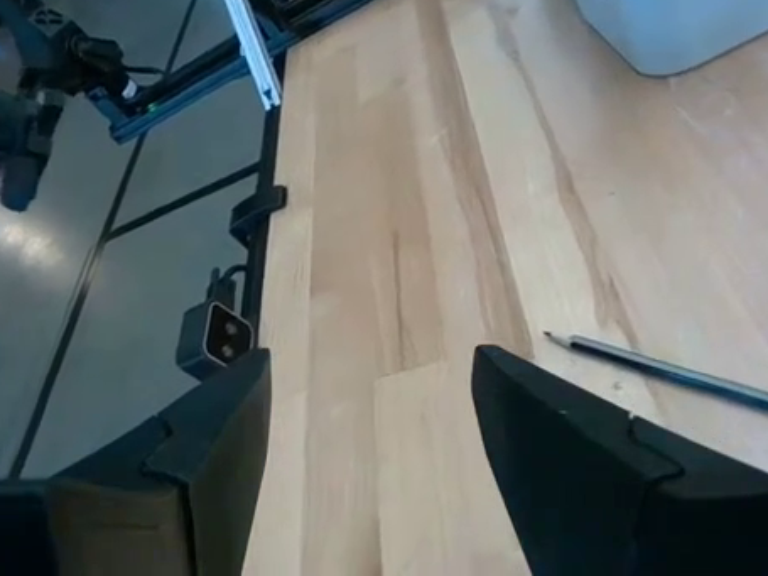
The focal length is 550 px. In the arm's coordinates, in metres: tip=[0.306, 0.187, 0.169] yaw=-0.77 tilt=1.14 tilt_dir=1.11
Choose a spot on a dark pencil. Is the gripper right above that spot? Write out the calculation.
Dark pencil: pixel (751, 397)
Going straight down, the gripper lands at: (580, 553)
Gap right in the picture: about 0.082 m
Gap up in the picture: about 0.049 m
Picture right, in the arm's axes = (cos(yaw), sin(yaw)) = (cos(-0.77), sin(-0.77)) = (0.718, -0.696)
Picture up, in the arm's axes = (-sin(yaw), cos(yaw)) = (0.696, 0.718)
Move = gap right * picture right + gap up * picture up = 0.082 * (0.718, -0.696) + 0.049 * (0.696, 0.718) = (0.093, -0.022) m
Target = tip + move = (0.306, 0.187) + (0.093, -0.022) = (0.399, 0.165) m
Distance to move = sqrt(0.093^2 + (-0.022)^2) = 0.096 m
Lined up (within 0.02 m)? 0.096 >= 0.02, so no
